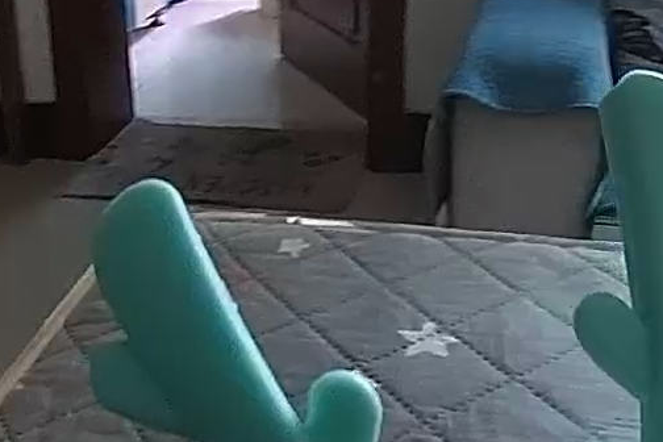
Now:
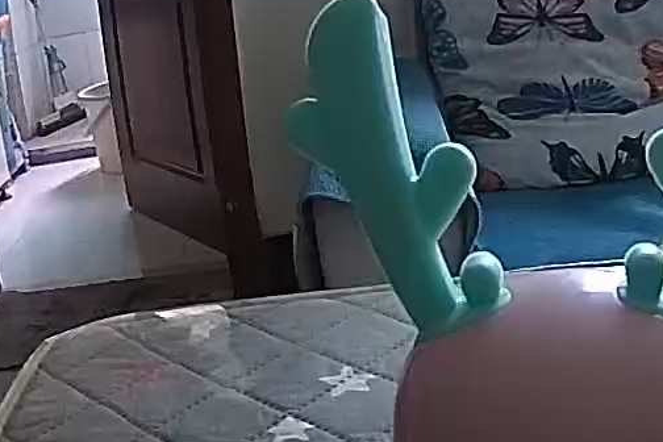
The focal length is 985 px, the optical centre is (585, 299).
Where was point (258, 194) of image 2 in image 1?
[407, 68]
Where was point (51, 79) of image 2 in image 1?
out of view
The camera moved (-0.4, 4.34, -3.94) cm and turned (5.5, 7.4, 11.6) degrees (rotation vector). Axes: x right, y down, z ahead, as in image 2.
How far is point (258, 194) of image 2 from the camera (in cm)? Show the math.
In image 1: (407, 68)
Lens distortion: too large to triangulate
Estimated depth: about 211.6 cm
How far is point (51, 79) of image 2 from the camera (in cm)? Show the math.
In image 1: out of view, so can't triangulate
Estimated depth: about 393.5 cm
